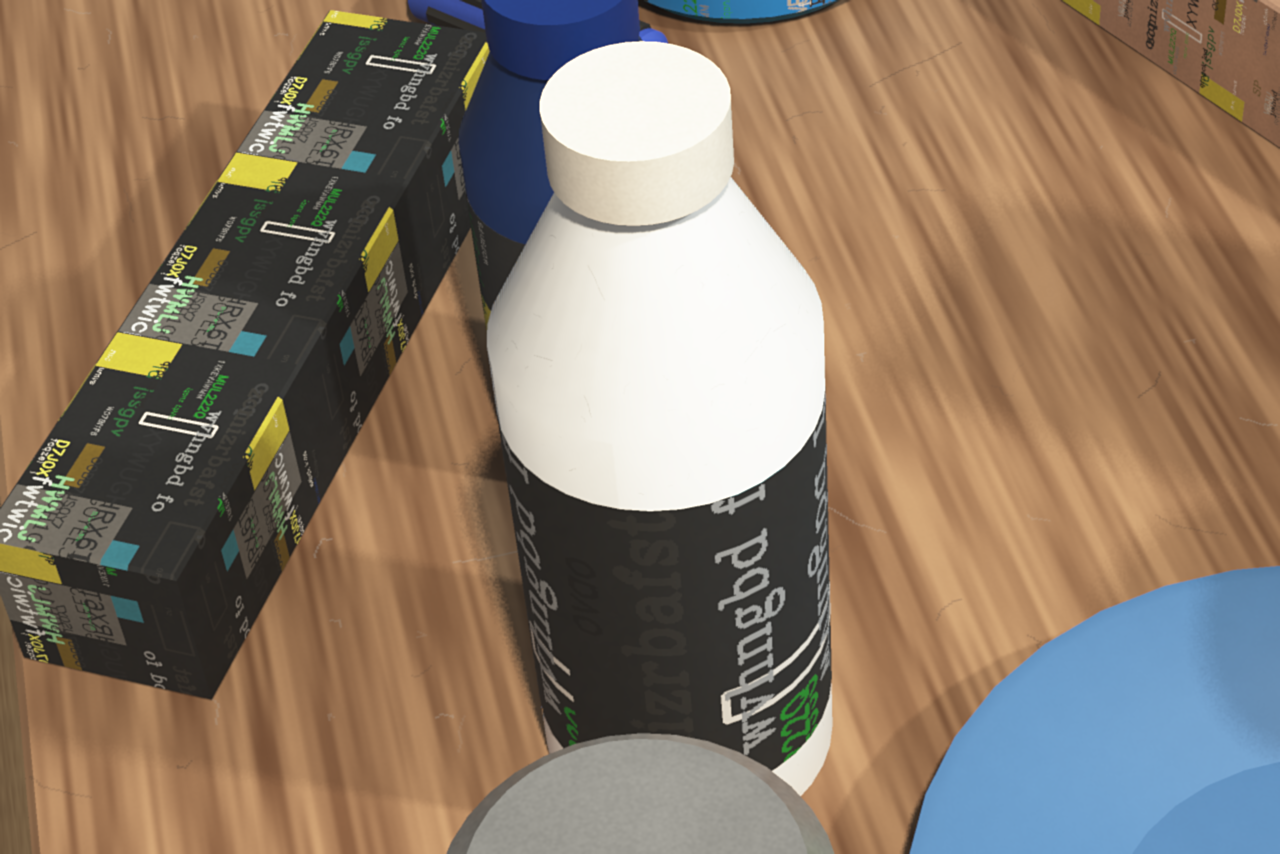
> Check which of the box at (246, 365) and the bottle at (665, 427) is farther from the camera. Return JSON.
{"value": "box"}
> Which is closer to the camera if you compare pixel (779, 464) and pixel (426, 105)? Return JSON.
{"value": "pixel (779, 464)"}
> How far apart, point to point, are pixel (426, 105) and the box at (246, 365)? In centimeters, please. Return JSON.
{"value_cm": 9.1}
> What's the range from the camera to pixel (414, 13)? In centimeters, please. Return JSON.
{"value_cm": 67.7}
> Report the depth value at pixel (1081, 847). In centimeters, please. Return JSON.
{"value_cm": 47.8}
> From this vantage point, how far off is pixel (153, 803)? In centimeters, please. Return JSON.
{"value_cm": 51.0}
